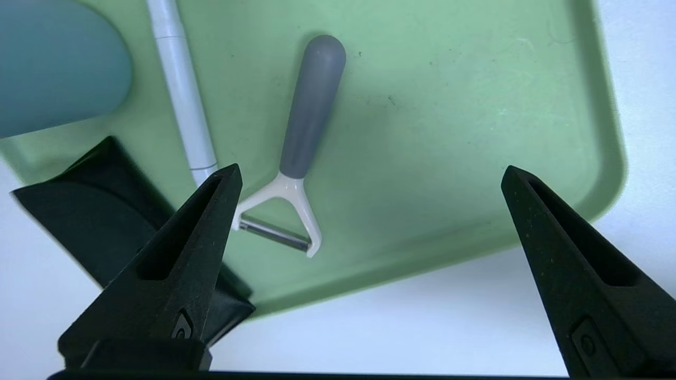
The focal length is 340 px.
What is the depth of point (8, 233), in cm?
29.5
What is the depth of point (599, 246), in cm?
8.9
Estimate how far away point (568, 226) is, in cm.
9.8
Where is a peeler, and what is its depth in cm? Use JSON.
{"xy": [322, 65], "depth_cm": 19.5}
